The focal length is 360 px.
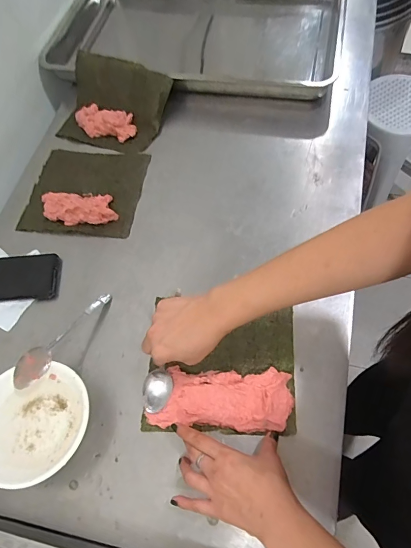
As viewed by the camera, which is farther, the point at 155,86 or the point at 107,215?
the point at 155,86

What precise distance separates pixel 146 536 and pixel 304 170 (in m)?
0.590

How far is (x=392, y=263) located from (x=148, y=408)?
13.19 inches

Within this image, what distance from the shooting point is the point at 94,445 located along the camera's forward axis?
462mm

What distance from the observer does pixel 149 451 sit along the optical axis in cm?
44.8

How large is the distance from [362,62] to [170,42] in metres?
0.557

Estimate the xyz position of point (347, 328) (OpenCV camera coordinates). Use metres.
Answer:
(0.200, 0.077, 0.493)

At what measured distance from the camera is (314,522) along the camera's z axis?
0.980 ft

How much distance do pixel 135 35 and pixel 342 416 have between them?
3.616 ft

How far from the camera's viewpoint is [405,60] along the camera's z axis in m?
1.826

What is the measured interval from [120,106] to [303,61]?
379mm

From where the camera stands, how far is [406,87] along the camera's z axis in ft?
3.928

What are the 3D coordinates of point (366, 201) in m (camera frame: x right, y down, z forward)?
(0.608, -0.268, 1.357)

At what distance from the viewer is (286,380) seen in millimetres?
456

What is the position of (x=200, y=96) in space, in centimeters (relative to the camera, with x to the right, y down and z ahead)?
(-0.8, -35.8, 77.8)

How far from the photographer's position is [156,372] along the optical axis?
1.516 feet

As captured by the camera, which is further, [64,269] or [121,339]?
[64,269]

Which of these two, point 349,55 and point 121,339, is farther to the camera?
point 349,55

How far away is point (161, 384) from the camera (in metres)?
0.443

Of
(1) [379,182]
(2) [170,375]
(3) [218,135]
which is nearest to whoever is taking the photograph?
(2) [170,375]

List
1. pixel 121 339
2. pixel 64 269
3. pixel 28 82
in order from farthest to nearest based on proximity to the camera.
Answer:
1. pixel 28 82
2. pixel 64 269
3. pixel 121 339

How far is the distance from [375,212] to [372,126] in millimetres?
984

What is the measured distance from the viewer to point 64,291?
582mm
